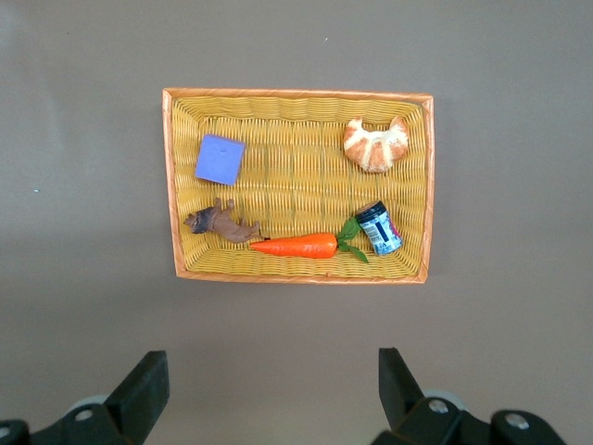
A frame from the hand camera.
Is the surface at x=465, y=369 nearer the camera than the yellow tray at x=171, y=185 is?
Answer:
no
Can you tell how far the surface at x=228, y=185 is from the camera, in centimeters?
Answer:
59.3 centimeters
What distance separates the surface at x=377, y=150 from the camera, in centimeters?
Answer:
54.0 centimeters
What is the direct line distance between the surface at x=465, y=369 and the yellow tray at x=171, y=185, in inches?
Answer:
23.3 inches
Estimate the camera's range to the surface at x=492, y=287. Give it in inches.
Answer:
24.4 inches
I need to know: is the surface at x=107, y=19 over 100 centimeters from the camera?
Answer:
no
